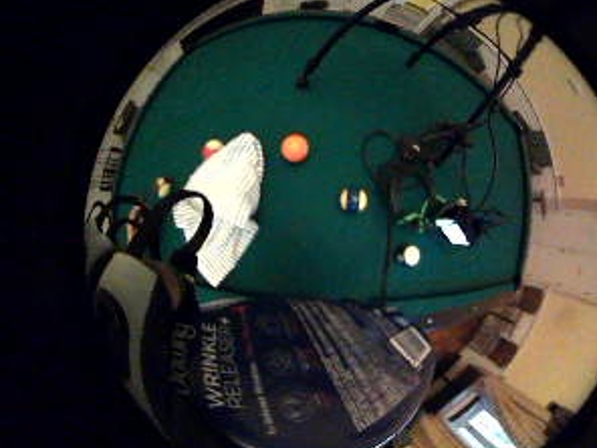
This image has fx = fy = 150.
Estimate the true distance between the point at (438, 259) and the point at (277, 97). Use centimeters.
=> 69.6 cm
Distance from the point at (430, 243) to the point at (416, 174)? Use centimeters.
=> 21.1 cm
In the actual world, the point at (384, 180) is how far from the point at (309, 263)? Use centimeters.
=> 27.6 cm
Need depth of the point at (277, 97) from the camera. Use centimeters.
=> 36.8 cm
depth of the point at (430, 243)
Use centimeters.
=> 34.3 cm
